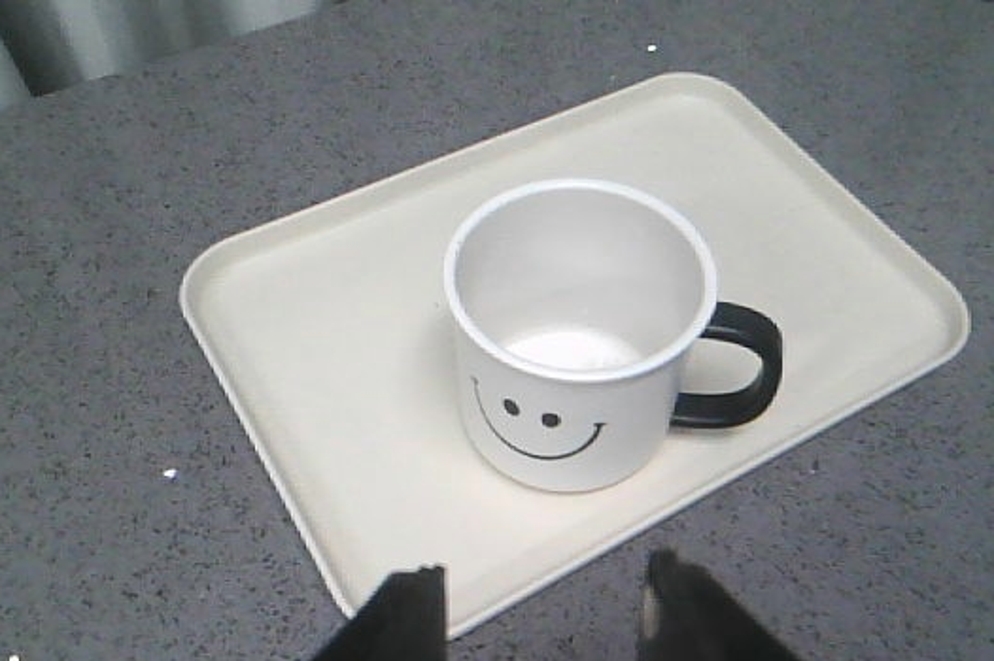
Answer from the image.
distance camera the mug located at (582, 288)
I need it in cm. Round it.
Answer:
38 cm.
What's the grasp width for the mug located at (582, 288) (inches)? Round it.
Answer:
4 in.
